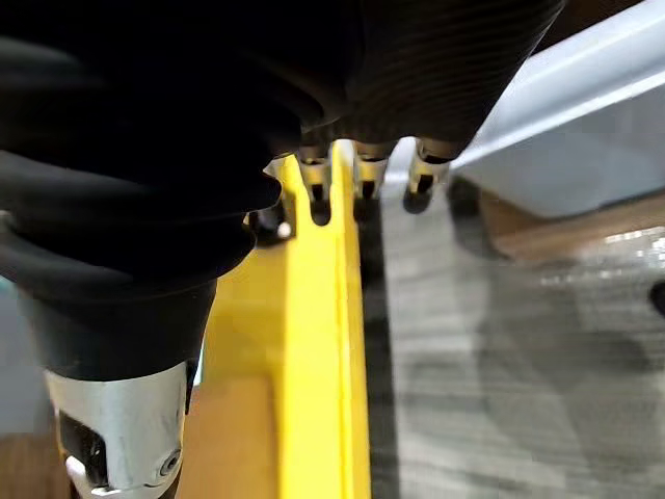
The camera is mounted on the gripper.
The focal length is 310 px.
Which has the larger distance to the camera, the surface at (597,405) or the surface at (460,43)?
The surface at (597,405).
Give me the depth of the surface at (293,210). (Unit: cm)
Roughly 63.9 centimeters.
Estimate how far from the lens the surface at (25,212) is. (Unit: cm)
Roughly 4.2 centimeters.
